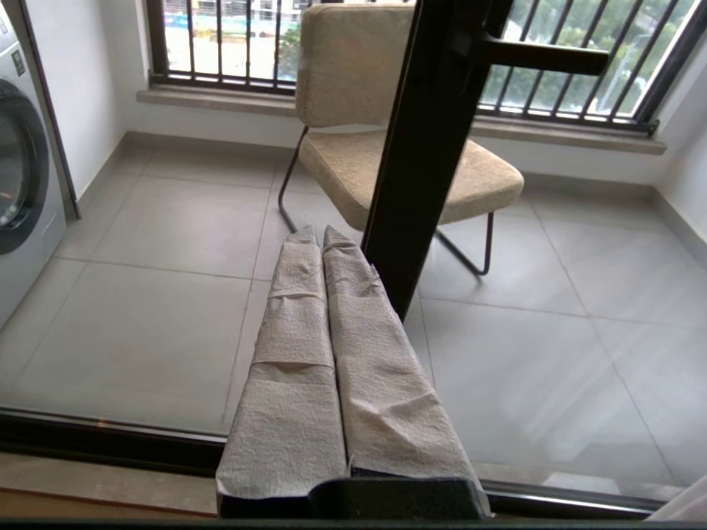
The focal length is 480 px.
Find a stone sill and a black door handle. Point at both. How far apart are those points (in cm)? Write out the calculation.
Stone sill: pixel (181, 96), depth ~ 214.1 cm
Black door handle: pixel (486, 50), depth ~ 41.5 cm
Difference in the image plane ~ 88.2 cm
Depth difference = 214.1 - 41.5 = 172.6 cm
Straight-line distance = sqrt(difference in the image plane**2 + depth difference**2) = sqrt(88.2**2 + 172.6**2) = 193.8 cm
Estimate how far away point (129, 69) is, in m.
2.073
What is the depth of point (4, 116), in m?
1.298
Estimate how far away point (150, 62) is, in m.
2.142
